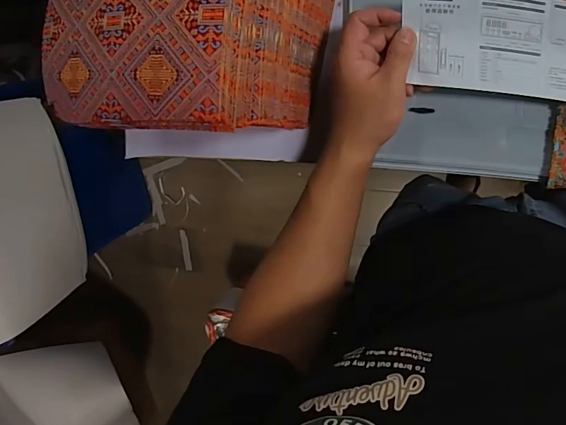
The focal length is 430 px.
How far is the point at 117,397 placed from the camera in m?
1.462

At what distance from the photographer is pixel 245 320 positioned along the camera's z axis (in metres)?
0.389

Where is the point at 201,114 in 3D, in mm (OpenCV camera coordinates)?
(-62, -73, 315)

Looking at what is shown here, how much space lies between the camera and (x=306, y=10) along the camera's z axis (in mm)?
396

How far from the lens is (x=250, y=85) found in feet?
1.121

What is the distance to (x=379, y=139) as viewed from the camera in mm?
390

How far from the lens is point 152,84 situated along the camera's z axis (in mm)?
324

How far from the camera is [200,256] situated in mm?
1736

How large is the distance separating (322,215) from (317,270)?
5.0cm

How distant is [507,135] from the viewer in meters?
0.405

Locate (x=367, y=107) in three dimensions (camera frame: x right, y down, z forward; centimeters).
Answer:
(7.4, -9.4, 37.3)

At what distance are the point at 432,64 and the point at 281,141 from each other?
0.666ft

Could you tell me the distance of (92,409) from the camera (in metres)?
1.369

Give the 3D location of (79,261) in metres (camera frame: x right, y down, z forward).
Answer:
(-0.630, 0.144, 1.221)
